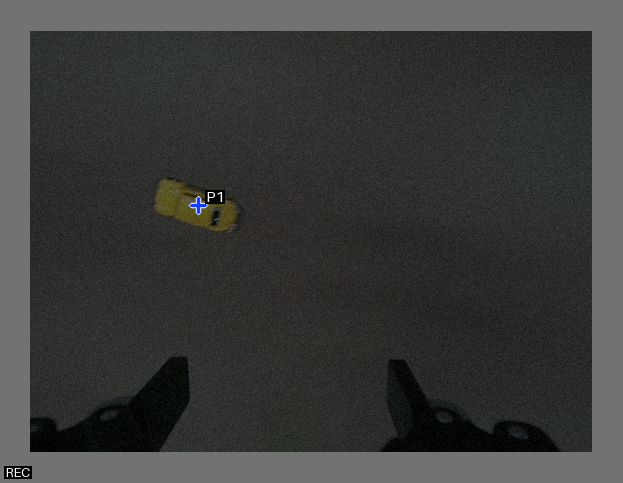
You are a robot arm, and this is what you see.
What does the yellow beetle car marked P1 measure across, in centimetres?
4.7
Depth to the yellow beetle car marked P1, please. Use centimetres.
42.5
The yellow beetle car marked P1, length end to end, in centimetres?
10.9
